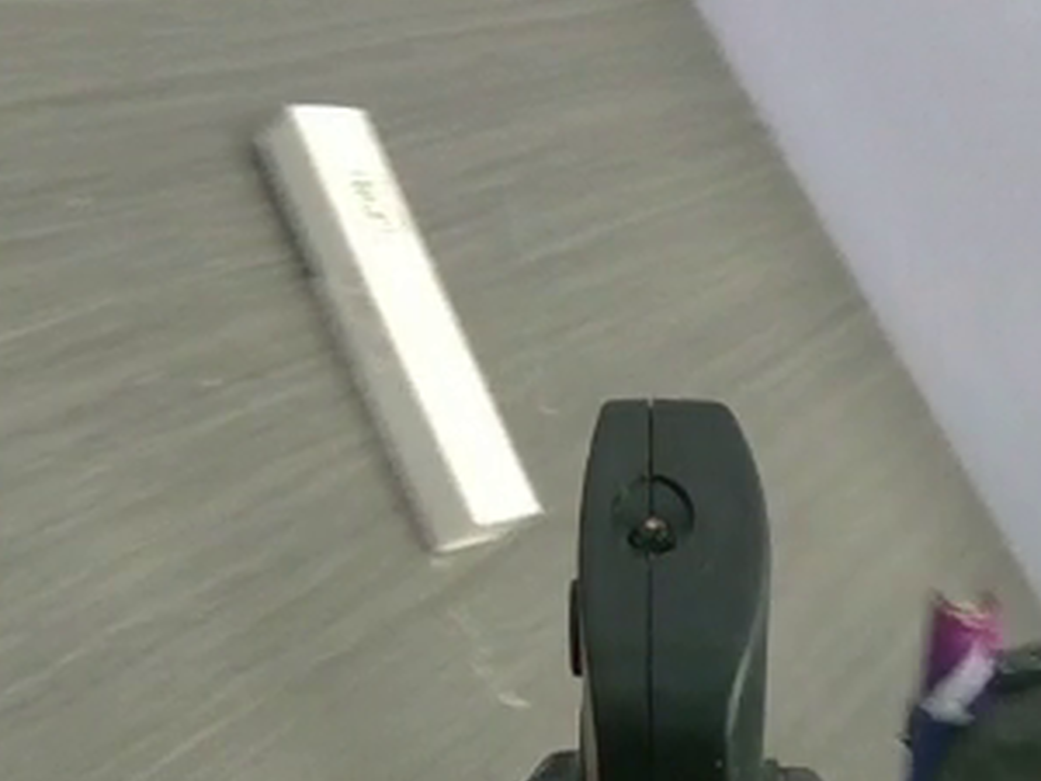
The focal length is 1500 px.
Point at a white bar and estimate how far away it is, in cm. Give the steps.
Pixel: (397, 324)
Edge pixels: (301, 105), (489, 539)
Size in the image = √((489 − 301)² + (539 − 105)²) = 473 px
Physical size ≈ 15.5 cm
Depth = focal length × physical size / size in the image = 1500 × 15.5 / 473 = 49.2 cm
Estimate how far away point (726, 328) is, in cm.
67.7
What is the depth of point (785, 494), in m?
0.66
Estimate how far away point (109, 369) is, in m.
0.43
